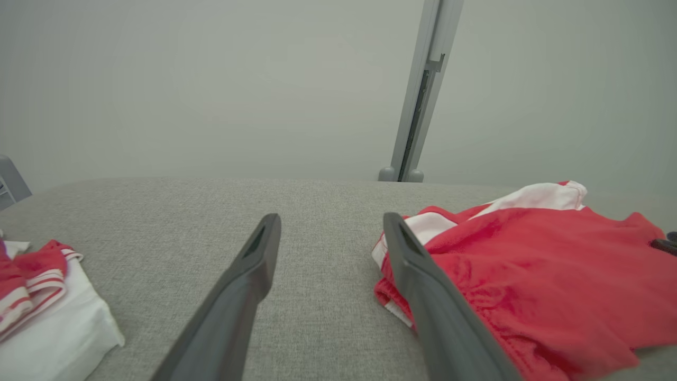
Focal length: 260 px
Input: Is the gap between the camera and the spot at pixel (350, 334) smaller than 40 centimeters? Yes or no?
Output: yes
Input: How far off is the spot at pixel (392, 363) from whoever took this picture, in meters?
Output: Roughly 0.145 meters from the viewpoint.
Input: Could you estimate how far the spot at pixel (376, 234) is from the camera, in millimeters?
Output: Approximately 241 millimeters.
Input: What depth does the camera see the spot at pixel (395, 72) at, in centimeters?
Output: 55.4 centimeters.
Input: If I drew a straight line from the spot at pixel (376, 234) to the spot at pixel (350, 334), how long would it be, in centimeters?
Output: Approximately 10.1 centimeters.
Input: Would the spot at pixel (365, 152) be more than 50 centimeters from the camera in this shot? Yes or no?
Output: yes
